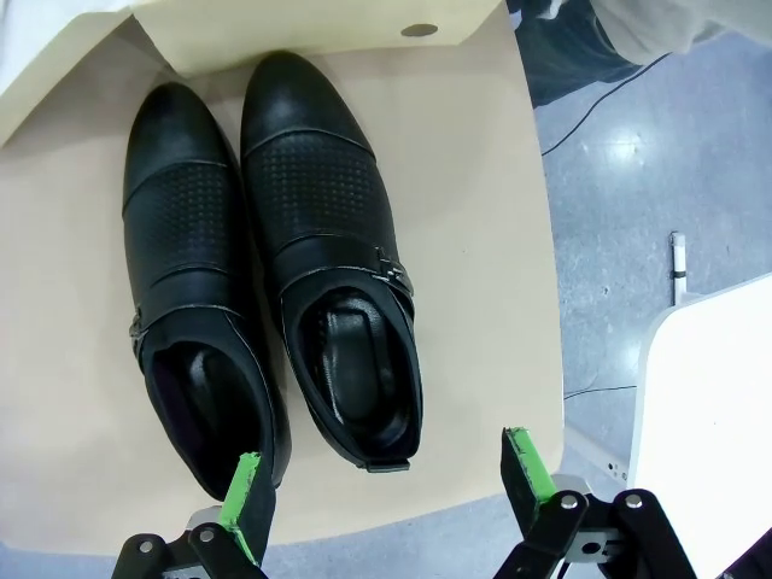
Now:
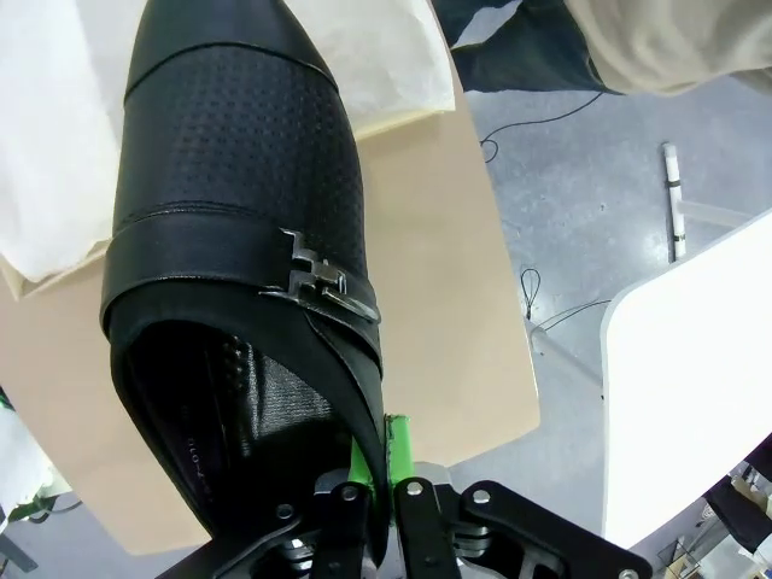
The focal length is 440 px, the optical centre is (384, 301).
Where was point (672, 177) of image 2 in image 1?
[678, 268]
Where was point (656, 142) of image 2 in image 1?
[666, 231]
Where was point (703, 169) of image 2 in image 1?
[709, 264]
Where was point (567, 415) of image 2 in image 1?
hidden
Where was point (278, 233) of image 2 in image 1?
on the gripper
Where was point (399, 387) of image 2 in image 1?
hidden
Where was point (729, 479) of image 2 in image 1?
out of view
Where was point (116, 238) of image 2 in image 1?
on the gripper
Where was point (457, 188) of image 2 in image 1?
[503, 135]
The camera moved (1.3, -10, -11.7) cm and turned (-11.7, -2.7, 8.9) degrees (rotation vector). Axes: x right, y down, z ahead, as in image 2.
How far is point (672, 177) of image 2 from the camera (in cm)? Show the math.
In image 1: (678, 268)
Lens distortion: too large to triangulate
Estimated depth ≈ 139.0 cm
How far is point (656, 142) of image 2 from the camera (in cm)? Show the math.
In image 1: (666, 231)
Lens distortion: too large to triangulate
Estimated depth ≈ 137.9 cm
